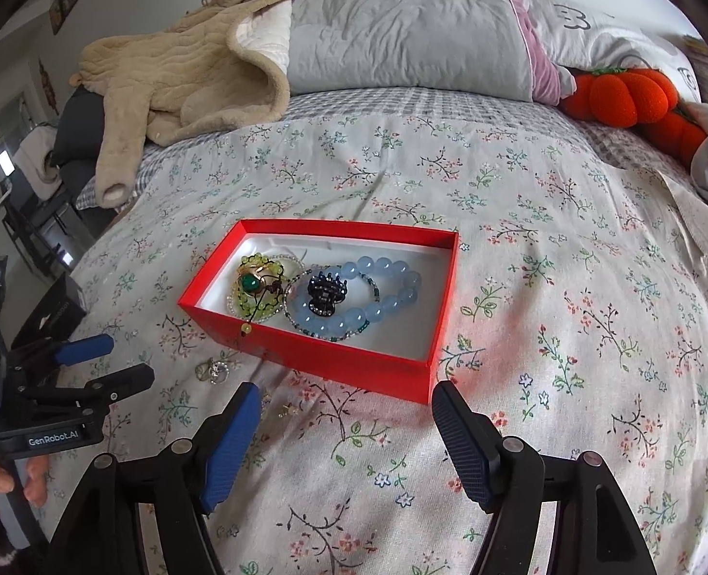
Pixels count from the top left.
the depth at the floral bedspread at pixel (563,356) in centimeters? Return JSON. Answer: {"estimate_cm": 16}
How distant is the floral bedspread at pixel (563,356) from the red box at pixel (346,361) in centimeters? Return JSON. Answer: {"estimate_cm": 15}
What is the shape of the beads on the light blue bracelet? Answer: The beads are round.
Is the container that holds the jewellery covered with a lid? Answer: No, the container is open at the top.
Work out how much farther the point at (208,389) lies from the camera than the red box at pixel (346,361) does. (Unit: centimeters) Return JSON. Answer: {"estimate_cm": 5}
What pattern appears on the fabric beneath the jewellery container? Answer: The fabric has a pattern of small flowers and leafy sprigs on a pale background.
